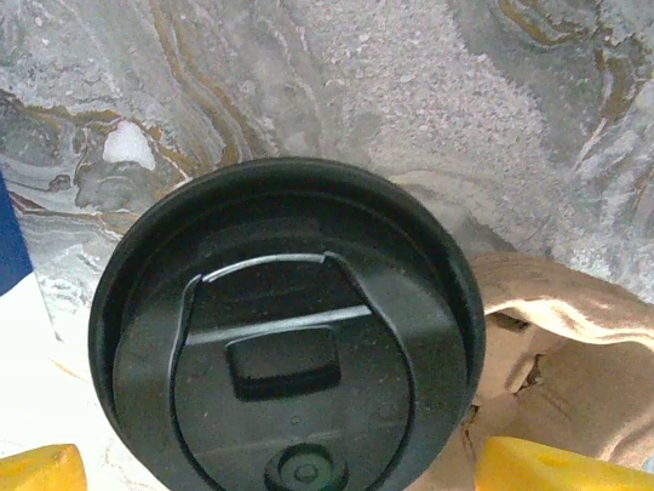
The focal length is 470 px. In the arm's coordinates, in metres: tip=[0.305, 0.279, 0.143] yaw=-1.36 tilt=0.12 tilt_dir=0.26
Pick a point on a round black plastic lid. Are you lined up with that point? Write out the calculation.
Round black plastic lid: at (340, 397)
Spot straight below the gripper: (281, 441)
Offset right in the image ≈ 0.012 m
Offset up in the image ≈ 0.011 m
Image right, in the arm's axes = (cos(yaw), sin(yaw)) = (cos(-1.36), sin(-1.36)) = (0.209, -0.978)
Image up, in the arm's axes = (-sin(yaw), cos(yaw)) = (0.978, 0.209)
Move = offset right · image right + offset up · image up = 0.012 · (0.209, -0.978) + 0.011 · (0.978, 0.209) = (0.013, -0.009) m
Target = tip + move = (0.305, 0.279) + (0.013, -0.009) = (0.318, 0.270) m
Length of the move = √(0.013² + (-0.009)²) = 0.016 m
Lined up (within 0.02 m)? 0.016 < 0.02, so yes
